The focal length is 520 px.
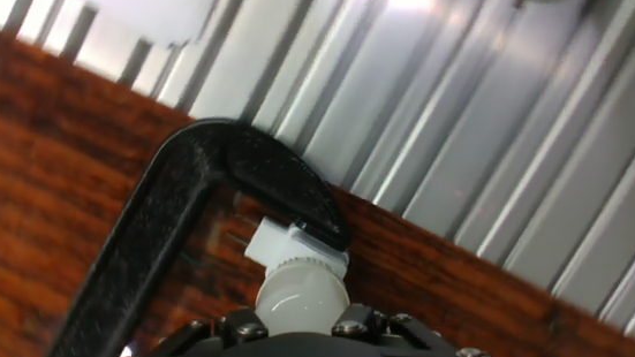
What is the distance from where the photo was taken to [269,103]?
1.124 feet

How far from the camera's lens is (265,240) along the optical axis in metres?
0.338

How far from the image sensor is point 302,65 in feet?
1.113

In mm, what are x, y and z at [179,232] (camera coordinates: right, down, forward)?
(-91, 35, 342)

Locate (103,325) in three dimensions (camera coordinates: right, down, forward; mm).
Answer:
(-145, 99, 352)

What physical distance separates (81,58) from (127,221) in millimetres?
110

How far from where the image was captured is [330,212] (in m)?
0.331

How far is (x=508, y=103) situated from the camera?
0.344 meters

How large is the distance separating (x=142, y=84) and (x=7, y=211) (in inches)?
4.96

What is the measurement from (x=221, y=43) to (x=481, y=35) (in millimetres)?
168

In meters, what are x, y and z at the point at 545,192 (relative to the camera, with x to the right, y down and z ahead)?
(0.153, 0.010, 0.354)

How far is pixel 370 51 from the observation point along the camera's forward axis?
0.338 m

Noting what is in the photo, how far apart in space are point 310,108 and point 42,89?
175mm

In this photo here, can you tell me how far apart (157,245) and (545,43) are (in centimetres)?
28.5

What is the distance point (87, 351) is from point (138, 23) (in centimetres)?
22.2

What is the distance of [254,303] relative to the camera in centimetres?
36.0

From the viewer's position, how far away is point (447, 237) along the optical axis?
1.171ft

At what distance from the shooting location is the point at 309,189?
33.3 centimetres
